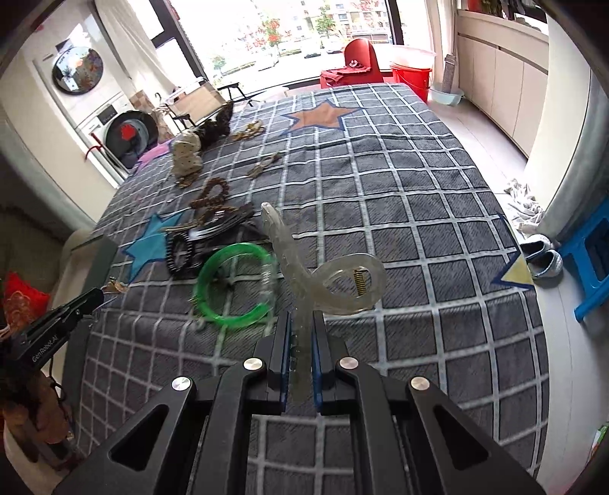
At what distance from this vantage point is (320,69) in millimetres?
1551

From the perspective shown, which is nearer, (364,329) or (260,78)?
(364,329)

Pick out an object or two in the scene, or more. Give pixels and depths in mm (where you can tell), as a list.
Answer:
- blanket (418, 236): 185 mm
- blue stool (590, 263)
- green bangle (232, 286)

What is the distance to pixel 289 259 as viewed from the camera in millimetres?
141

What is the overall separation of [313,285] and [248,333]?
3.18 inches

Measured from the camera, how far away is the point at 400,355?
0.467ft

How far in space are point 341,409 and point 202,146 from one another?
0.471 meters

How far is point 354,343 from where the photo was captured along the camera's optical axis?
15.7 cm

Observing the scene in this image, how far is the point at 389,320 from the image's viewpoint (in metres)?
0.158

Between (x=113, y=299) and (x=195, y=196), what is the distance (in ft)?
0.643

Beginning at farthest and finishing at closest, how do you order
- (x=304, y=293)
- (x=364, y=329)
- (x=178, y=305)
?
(x=178, y=305)
(x=364, y=329)
(x=304, y=293)

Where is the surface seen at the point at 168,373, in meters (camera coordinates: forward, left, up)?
(0.179, 0.123, -0.107)

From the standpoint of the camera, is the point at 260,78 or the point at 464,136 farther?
the point at 260,78

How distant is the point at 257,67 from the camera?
154.3 centimetres

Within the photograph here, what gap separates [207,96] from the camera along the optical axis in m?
1.371

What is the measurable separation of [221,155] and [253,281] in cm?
26.8

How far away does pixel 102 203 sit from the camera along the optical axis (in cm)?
95.1

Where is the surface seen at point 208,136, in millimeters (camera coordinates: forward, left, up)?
(386, 173, 241)
